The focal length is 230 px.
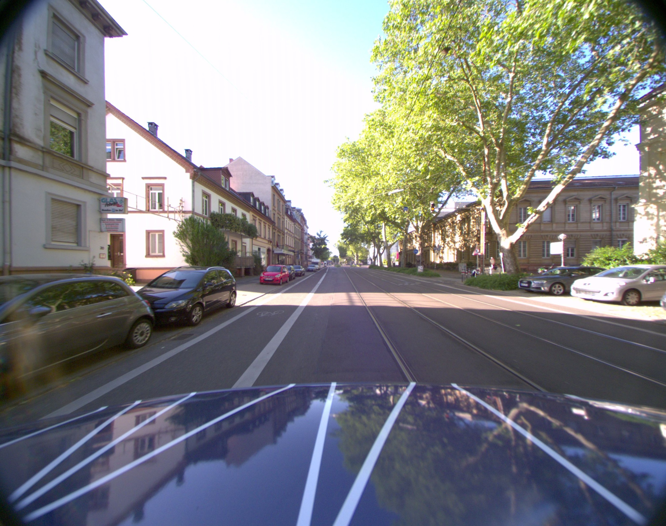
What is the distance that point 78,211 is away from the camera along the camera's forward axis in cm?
944

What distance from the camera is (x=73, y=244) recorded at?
9.33 metres

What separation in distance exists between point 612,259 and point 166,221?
30159mm

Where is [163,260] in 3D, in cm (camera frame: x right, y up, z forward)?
(-1231, 39, 1687)

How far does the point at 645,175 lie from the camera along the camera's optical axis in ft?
53.7

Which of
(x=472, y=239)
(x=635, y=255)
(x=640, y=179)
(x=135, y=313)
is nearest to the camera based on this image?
(x=135, y=313)

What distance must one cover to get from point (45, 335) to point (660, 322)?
13815mm

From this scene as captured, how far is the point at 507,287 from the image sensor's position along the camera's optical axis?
1351 centimetres

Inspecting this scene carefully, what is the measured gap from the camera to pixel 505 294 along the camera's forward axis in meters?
12.8

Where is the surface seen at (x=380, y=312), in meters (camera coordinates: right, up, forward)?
(1.57, -1.57, 7.86)

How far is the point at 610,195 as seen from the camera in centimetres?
2776

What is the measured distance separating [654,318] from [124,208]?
19759 millimetres

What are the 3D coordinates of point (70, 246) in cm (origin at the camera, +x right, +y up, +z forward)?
(-1045, 75, 926)

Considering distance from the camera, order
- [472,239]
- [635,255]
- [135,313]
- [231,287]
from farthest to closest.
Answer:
[472,239]
[635,255]
[231,287]
[135,313]

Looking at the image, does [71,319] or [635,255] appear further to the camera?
[635,255]

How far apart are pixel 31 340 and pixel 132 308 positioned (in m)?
1.59

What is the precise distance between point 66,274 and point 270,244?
29.0 meters

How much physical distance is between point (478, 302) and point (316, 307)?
6.67m

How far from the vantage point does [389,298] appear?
11.0 metres

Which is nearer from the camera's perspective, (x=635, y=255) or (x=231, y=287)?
(x=231, y=287)

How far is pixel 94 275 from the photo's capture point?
9169 millimetres

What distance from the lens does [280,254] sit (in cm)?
4481

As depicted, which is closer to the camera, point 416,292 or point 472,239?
point 416,292
